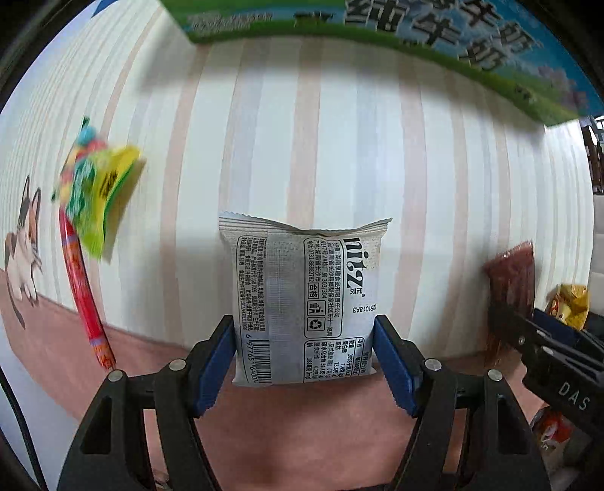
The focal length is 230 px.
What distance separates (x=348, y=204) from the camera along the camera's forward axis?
136mm

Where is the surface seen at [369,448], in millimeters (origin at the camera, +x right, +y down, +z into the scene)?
(56, 158, 139)

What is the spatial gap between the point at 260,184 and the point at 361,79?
4.06 inches

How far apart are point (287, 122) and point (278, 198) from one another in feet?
0.163

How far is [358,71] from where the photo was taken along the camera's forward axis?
121 mm

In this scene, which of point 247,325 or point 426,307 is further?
point 426,307

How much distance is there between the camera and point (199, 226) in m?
0.137

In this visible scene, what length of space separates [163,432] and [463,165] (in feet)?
0.703

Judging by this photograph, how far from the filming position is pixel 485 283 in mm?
144

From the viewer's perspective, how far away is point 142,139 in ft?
0.415

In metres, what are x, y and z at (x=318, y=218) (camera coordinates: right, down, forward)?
(0.009, -0.023, 0.137)

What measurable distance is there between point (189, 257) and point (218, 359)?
8.3 cm

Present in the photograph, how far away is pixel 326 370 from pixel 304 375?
0.035ft

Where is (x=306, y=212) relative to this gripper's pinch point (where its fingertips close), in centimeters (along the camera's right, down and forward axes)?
(0.3, -6.2, 0.6)

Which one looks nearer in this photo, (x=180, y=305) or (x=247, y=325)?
(x=247, y=325)

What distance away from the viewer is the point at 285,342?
0.321 feet

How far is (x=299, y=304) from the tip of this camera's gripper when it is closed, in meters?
0.036

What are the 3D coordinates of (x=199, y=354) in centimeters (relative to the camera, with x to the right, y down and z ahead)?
(-3.9, 3.6, 7.7)

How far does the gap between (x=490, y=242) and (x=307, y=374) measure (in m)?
0.167

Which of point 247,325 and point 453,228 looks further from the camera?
point 453,228

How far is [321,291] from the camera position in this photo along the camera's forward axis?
3.84 inches

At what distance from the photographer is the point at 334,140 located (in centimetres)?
13.0

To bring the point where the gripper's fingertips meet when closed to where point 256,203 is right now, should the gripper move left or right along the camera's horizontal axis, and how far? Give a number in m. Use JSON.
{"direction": "left", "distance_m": 0.027}

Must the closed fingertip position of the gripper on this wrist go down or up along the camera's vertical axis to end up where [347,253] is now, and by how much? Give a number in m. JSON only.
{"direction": "up", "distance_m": 0.037}

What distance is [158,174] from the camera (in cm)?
13.2
